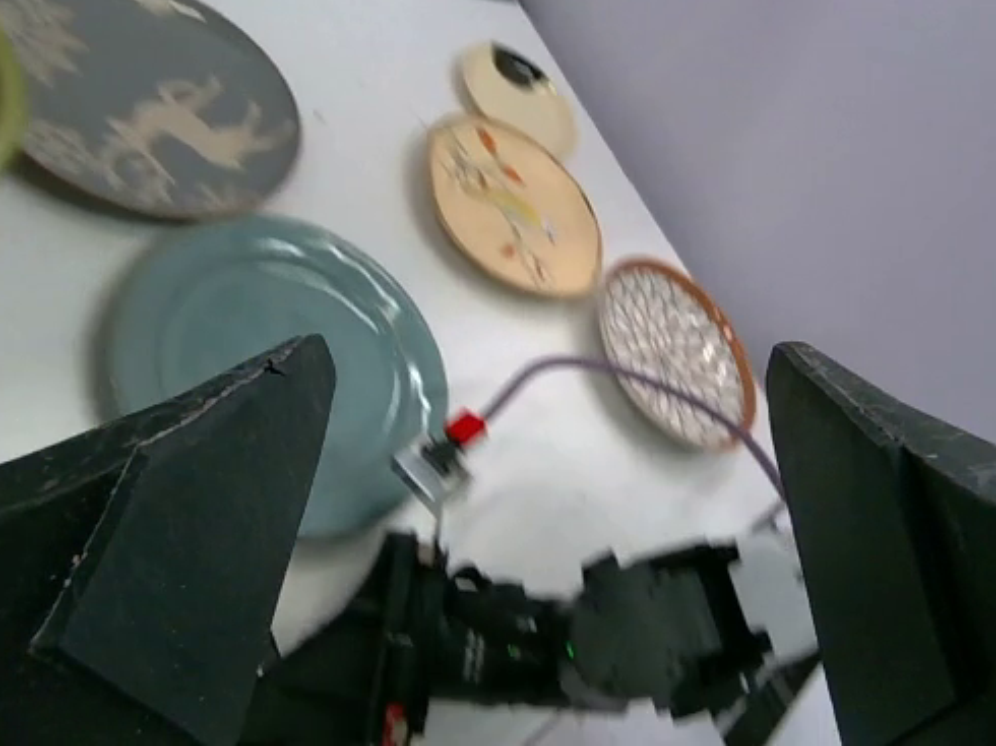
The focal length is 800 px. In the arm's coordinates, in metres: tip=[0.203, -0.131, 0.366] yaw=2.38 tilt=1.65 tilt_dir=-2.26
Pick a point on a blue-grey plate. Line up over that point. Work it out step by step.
Blue-grey plate: pixel (220, 293)
Spot straight below the gripper: (48, 744)
Offset right in the image ≈ -0.012 m, after correcting for the viewing angle (in raw pixels, the point is right of the landing spot)
Offset up in the image ≈ 0.249 m
Image right, in the arm's axes = (cos(yaw), sin(yaw)) = (cos(2.38), sin(2.38)) = (-0.724, 0.690)
Image up, in the arm's axes = (-sin(yaw), cos(yaw)) = (-0.690, -0.724)
Move = offset right · image right + offset up · image up = -0.012 · (-0.724, 0.690) + 0.249 · (-0.690, -0.724) = (-0.163, -0.189) m
Goal = tip + move = (0.203, -0.131) + (-0.163, -0.189) = (0.040, -0.320) m
Length of the move = √((-0.163)² + (-0.189)²) = 0.250 m
Lined up before moving (within 0.02 m)? 0.250 ≥ 0.02, so no
